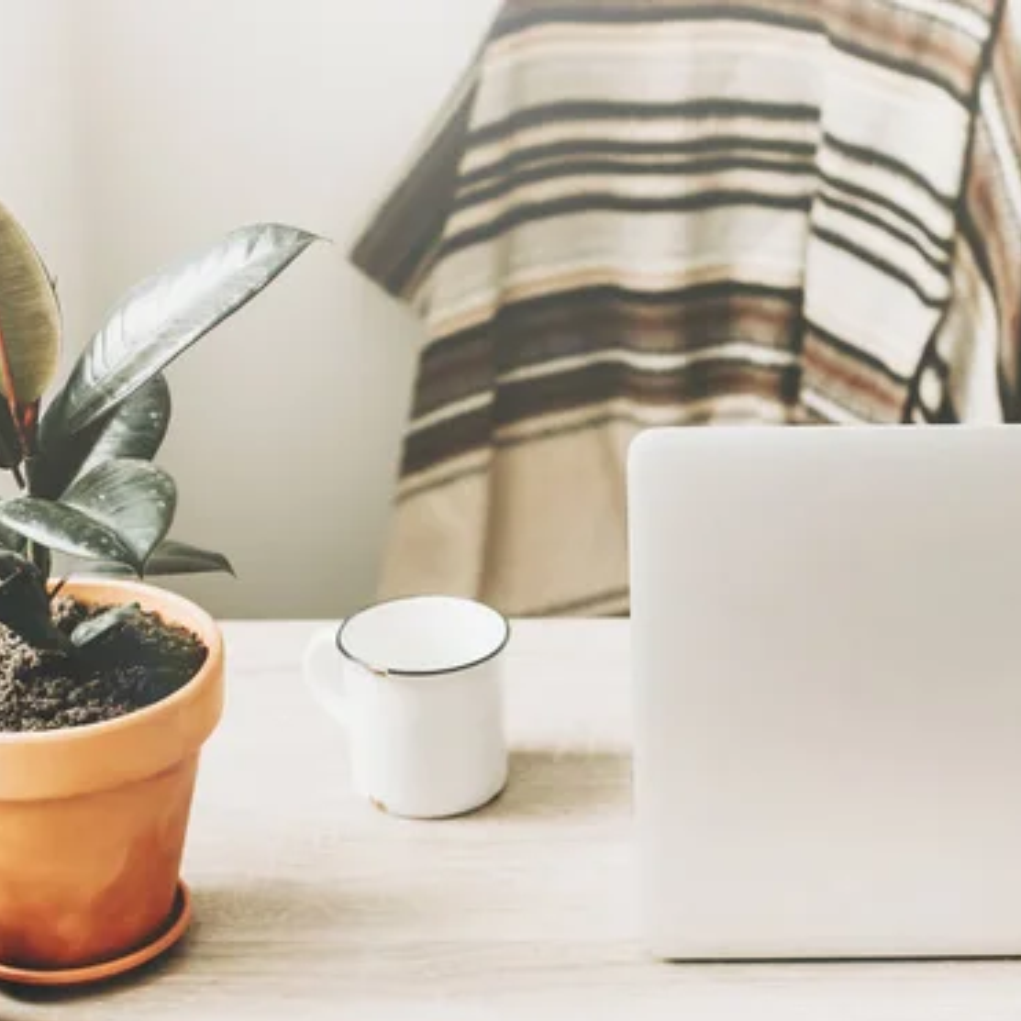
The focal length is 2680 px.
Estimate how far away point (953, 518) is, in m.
1.072
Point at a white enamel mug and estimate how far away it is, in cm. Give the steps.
Location: (416, 703)
Endpoints: (386, 604), (455, 813)
Apparent size = sqrt((455 - 386)**2 + (813 - 604)**2) = 220 px
Actual size ~ 10.2 cm
Depth = focal length * actual size / apparent size = 2680 * 10.2 / 220 = 124.3 cm
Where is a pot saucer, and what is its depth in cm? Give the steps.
Location: (114, 964)
Endpoints: (1, 981), (191, 920)
Apparent size = sqrt((191 - 1)**2 + (981 - 920)**2) = 200 px
Actual size ~ 8.6 cm
Depth = focal length * actual size / apparent size = 2680 * 8.6 / 200 = 115.2 cm
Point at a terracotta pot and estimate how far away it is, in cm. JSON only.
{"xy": [61, 796], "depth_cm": 108.1}
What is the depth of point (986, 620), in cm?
108.4
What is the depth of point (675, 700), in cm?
109.6
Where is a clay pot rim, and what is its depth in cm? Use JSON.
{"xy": [37, 736], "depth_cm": 107.1}
